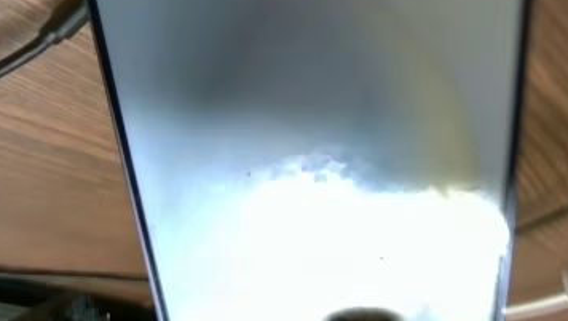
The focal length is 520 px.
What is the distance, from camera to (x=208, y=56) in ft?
0.295

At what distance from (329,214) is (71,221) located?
0.244 meters

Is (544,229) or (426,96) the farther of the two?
(544,229)

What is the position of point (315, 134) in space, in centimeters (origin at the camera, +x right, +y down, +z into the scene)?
(0.6, -0.5, 9.4)

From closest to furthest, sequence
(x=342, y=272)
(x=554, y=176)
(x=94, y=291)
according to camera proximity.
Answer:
(x=342, y=272) < (x=554, y=176) < (x=94, y=291)

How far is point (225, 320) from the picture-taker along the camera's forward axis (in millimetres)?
117

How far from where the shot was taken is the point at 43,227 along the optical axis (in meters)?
0.316

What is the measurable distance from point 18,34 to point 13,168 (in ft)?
0.322

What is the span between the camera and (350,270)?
4.25 inches

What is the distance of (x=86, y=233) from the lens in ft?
1.064

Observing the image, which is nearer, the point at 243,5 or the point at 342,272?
the point at 243,5

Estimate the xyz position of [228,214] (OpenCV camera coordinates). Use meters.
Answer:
(-0.010, 0.011, 0.105)

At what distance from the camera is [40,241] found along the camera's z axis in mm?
335

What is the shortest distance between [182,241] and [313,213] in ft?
0.090

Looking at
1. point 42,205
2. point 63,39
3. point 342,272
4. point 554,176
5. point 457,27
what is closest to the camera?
point 457,27

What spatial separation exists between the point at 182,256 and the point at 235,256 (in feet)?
0.035

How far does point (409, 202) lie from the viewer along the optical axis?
0.098 meters

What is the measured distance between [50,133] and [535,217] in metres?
0.259

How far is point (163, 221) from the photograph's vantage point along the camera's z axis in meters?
0.107

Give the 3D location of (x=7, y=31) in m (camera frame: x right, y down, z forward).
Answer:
(-0.089, -0.042, 0.179)

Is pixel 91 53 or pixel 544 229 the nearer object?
pixel 91 53

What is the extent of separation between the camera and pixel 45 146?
0.792 ft
